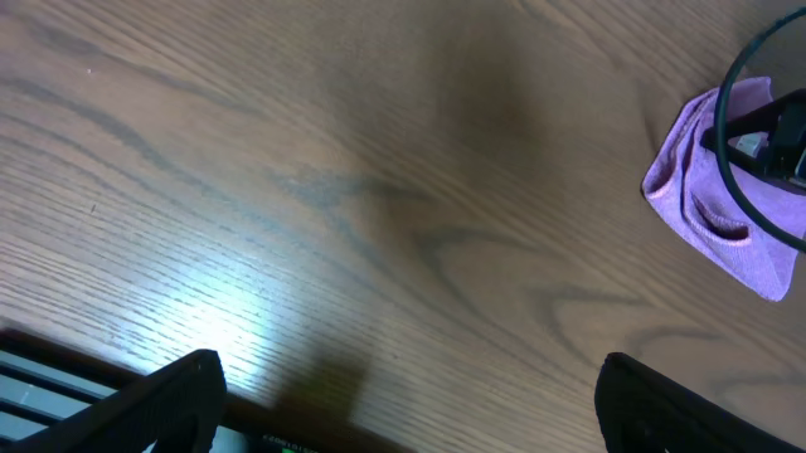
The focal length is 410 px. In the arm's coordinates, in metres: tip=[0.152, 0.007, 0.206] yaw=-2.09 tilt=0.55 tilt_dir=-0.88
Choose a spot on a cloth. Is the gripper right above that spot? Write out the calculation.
Cloth: pixel (686, 194)
Where the gripper would land: (342, 285)
Offset right in the picture ≈ 0.302 m
Offset up in the picture ≈ 0.080 m
Picture right, in the arm's axes = (cos(yaw), sin(yaw)) = (cos(-2.09), sin(-2.09)) = (-0.496, -0.868)
Picture up, in the arm's axes = (-sin(yaw), cos(yaw)) = (0.868, -0.496)
Move = offset right * picture right + offset up * picture up = 0.302 * (-0.496, -0.868) + 0.080 * (0.868, -0.496) = (-0.080, -0.302) m
New position = tip + move = (0.152, 0.007) + (-0.080, -0.302) = (0.072, -0.295) m
Length of the move = sqrt((-0.080)^2 + (-0.302)^2) = 0.312 m
Lined up (within 0.02 m)? 0.312 >= 0.02, so no
